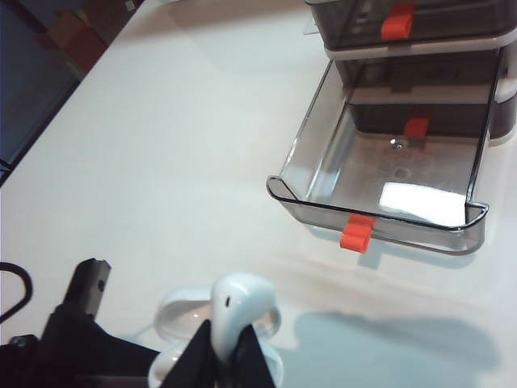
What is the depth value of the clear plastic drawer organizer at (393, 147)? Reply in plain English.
Its depth is about 33.8 centimeters.
